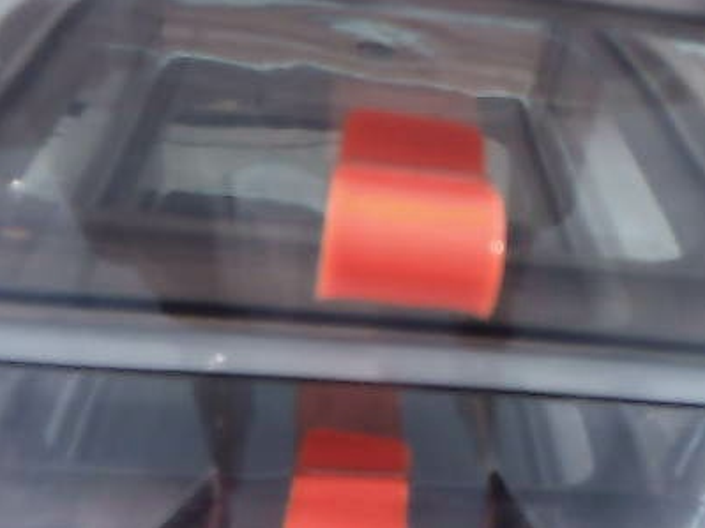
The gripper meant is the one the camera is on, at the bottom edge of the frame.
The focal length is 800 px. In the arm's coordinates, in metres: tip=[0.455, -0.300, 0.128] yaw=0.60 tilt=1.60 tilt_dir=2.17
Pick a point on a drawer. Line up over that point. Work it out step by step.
Drawer: pixel (350, 442)
Spot straight below the gripper: (357, 506)
Offset right in the picture ≈ -0.001 m
Offset up in the picture ≈ 0.009 m
Picture right, in the arm's axes = (cos(yaw), sin(yaw)) = (cos(0.60), sin(0.60)) = (0.825, 0.565)
Picture up, in the arm's axes = (-sin(yaw), cos(yaw)) = (-0.565, 0.825)
Move = offset right × picture right + offset up × picture up = -0.001 × (0.825, 0.565) + 0.009 × (-0.565, 0.825) = (-0.006, 0.007) m
New position = tip + move = (0.455, -0.300) + (-0.006, 0.007) = (0.449, -0.293) m
Length of the move = √((-0.006)² + 0.007²) = 0.009 m
Already lined up (within 0.02 m)? 0.009 < 0.02, so yes
